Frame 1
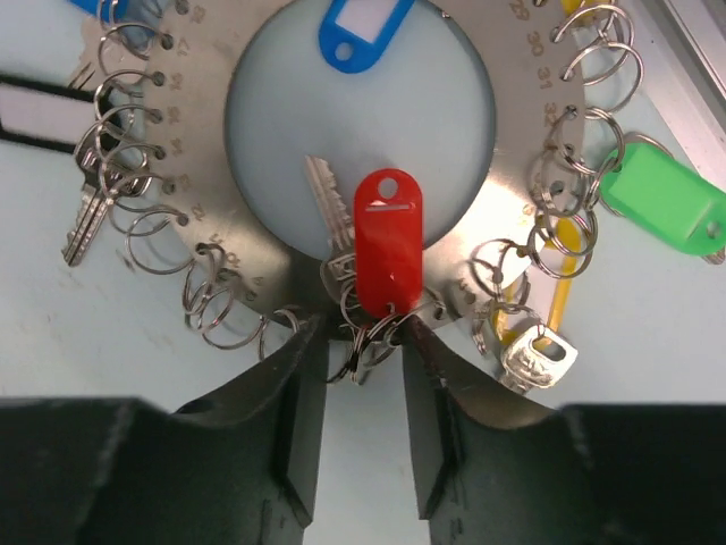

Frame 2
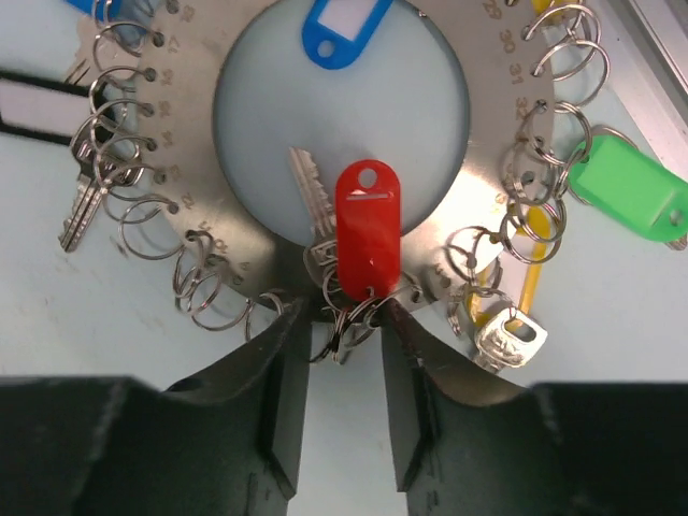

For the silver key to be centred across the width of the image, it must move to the left.
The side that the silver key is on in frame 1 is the right.
